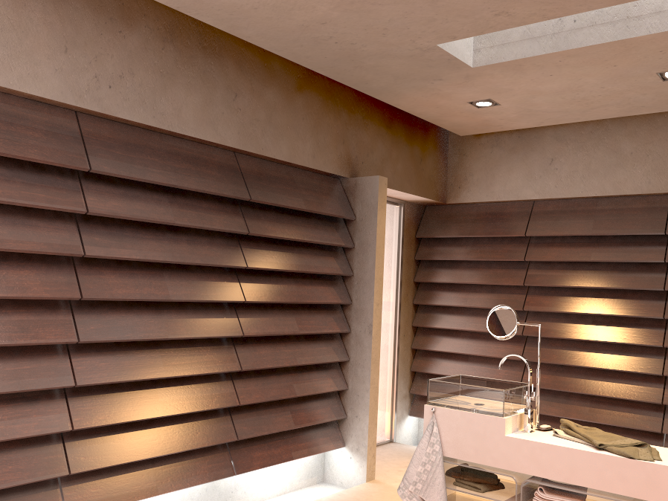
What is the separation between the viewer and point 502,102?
14.1ft

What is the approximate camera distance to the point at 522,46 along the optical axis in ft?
11.4

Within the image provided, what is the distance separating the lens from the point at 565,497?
112 inches

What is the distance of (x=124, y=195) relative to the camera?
10.3ft

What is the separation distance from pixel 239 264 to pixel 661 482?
2244mm

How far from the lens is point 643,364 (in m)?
4.48

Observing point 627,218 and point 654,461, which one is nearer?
point 654,461

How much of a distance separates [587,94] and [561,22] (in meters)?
0.82

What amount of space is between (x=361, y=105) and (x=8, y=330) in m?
2.81

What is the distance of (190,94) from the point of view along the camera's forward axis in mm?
3454

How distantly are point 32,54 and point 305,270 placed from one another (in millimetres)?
1919

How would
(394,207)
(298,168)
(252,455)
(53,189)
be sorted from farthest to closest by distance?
(394,207)
(298,168)
(252,455)
(53,189)

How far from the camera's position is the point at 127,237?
314 cm

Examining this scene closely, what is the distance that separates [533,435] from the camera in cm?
303

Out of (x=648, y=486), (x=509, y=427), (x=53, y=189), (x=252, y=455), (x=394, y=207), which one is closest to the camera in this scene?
(x=648, y=486)

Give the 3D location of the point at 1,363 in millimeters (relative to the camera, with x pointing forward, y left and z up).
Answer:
(2684, 1347, -457)

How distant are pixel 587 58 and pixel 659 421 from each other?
2503mm

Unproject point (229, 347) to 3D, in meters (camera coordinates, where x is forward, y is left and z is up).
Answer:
(3.65, 0.58, -0.54)

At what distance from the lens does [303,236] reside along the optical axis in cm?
405

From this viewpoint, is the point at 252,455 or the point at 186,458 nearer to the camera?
the point at 186,458

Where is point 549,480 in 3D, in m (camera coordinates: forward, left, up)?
(2.91, -0.95, -1.02)

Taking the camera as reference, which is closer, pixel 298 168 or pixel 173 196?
pixel 173 196

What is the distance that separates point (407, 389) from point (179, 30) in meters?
3.46
